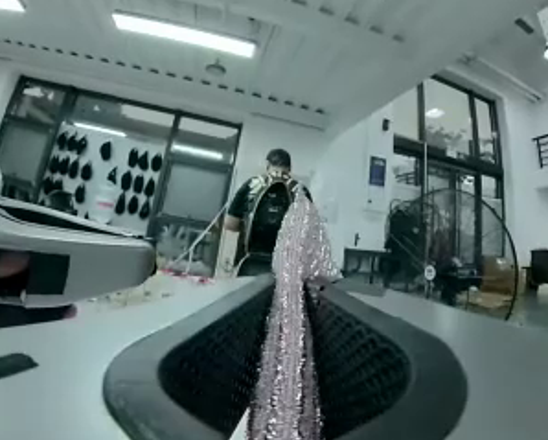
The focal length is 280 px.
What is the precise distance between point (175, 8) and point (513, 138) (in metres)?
7.114

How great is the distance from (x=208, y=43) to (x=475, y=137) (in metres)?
5.842

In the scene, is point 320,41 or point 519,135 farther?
point 519,135

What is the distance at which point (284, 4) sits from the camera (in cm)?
167.3

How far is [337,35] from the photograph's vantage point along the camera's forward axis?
1796 millimetres

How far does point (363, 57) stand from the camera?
7.508 feet

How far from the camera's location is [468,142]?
4937 millimetres

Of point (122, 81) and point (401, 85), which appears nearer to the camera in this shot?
point (401, 85)

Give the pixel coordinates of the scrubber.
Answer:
[287,365]

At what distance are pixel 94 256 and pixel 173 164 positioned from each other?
3.818 m

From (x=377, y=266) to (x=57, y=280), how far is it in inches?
164.35

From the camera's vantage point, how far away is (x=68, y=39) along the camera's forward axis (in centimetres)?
252.3

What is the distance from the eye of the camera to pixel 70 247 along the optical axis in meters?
0.119

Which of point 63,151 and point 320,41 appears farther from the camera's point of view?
point 63,151

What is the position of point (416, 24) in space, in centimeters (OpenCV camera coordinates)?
(117.1, -152.2, 169.0)

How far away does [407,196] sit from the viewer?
14.523 feet

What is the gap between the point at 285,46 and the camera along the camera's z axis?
232.4 centimetres

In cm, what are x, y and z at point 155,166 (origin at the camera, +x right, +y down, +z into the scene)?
(-161.8, -66.5, 358.9)
